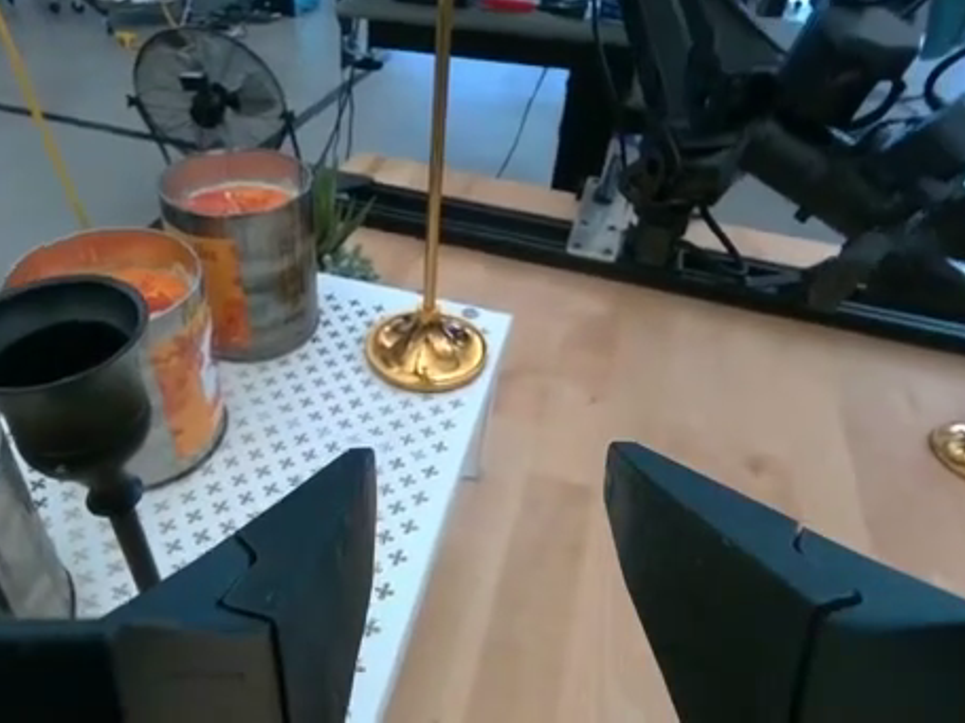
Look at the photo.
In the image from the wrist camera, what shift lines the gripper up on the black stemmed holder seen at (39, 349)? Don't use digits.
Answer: three inches left, one inch up
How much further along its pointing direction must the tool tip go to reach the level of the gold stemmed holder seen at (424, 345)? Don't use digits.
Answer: nine inches
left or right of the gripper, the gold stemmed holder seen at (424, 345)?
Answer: left
